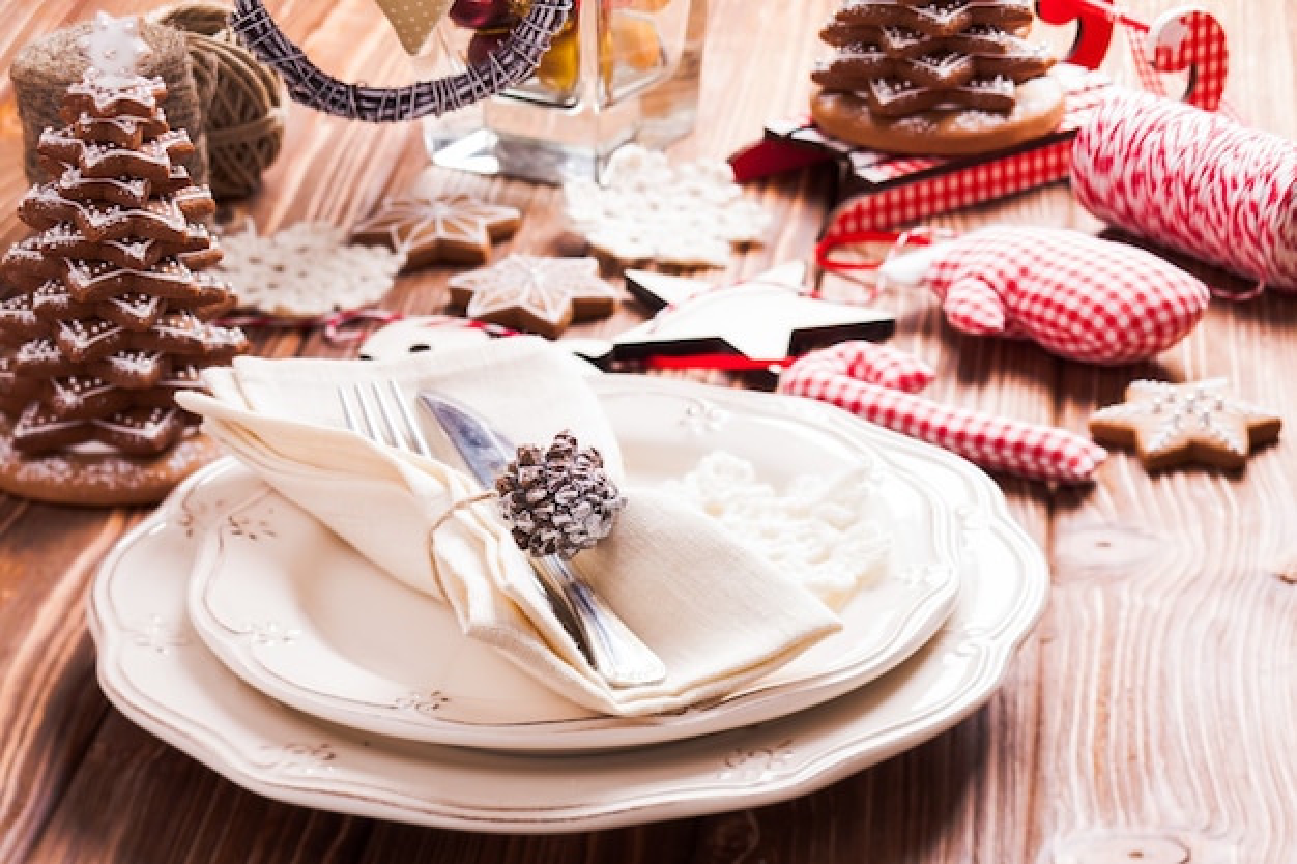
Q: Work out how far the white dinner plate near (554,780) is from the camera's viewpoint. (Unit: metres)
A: 0.786m
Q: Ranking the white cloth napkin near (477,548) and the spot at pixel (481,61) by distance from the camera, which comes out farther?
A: the spot at pixel (481,61)
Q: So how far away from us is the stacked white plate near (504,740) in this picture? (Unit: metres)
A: 0.782m
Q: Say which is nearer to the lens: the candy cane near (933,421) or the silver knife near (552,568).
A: the silver knife
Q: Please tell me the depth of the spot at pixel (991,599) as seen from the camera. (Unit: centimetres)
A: 86.2cm
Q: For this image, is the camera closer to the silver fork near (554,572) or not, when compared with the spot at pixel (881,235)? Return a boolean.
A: true
